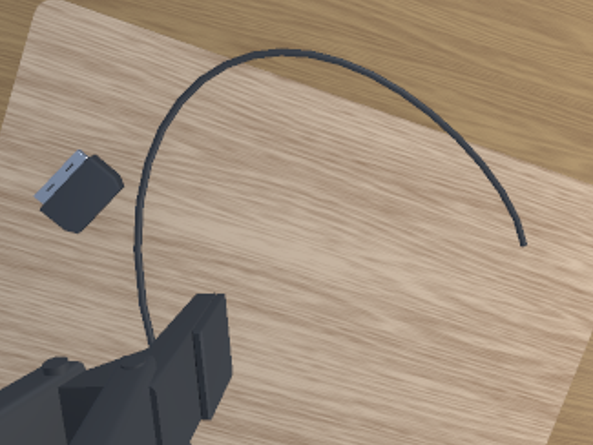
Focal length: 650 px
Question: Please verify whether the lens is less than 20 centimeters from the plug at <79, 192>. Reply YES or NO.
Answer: NO

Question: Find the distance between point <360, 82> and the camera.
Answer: 35.4 centimeters

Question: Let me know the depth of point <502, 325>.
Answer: 38.4 centimeters

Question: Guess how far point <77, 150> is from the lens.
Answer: 36.0 centimeters

